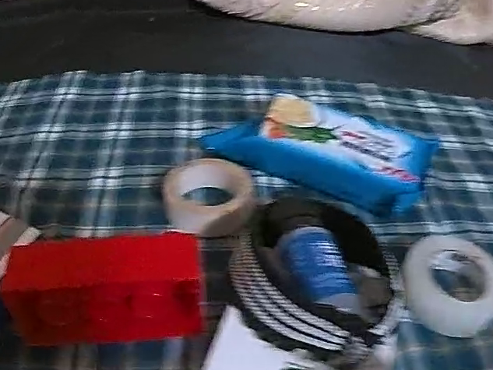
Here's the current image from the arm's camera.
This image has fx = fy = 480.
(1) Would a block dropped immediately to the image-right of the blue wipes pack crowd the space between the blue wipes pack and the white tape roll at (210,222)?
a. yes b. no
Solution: b
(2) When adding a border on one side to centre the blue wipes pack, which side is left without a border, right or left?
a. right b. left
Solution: b
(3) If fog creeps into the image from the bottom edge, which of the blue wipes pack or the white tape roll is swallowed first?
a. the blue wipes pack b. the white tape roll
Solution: b
